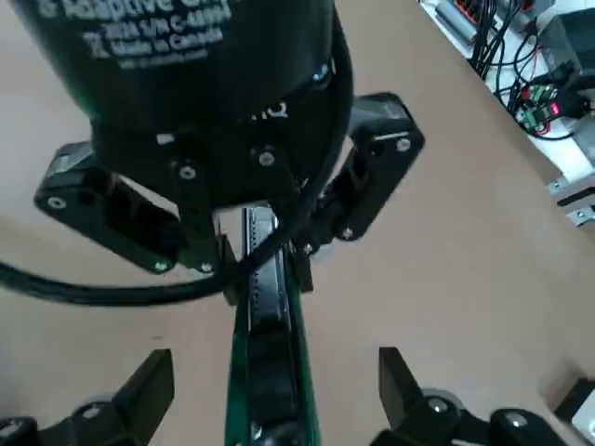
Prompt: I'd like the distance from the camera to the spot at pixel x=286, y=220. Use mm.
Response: 133 mm

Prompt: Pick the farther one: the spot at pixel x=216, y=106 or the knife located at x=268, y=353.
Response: The knife located at x=268, y=353

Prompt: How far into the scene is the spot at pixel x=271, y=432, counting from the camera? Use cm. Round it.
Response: 11 cm

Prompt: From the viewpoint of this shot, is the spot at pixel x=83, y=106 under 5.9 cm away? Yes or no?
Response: No

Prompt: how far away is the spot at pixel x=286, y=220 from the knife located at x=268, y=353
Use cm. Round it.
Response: 5 cm

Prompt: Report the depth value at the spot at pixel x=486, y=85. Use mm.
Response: 629 mm

